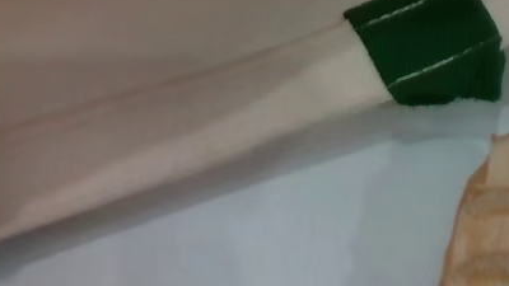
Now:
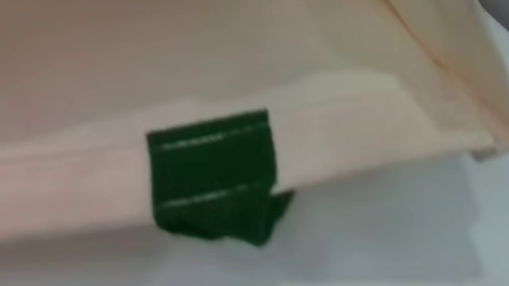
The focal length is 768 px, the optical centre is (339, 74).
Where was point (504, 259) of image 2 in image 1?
out of view
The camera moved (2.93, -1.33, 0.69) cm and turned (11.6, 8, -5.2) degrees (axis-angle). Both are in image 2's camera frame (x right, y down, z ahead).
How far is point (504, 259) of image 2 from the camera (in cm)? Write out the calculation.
In image 1: out of view, so can't triangulate
Depth by eye ≈ 25.0 cm
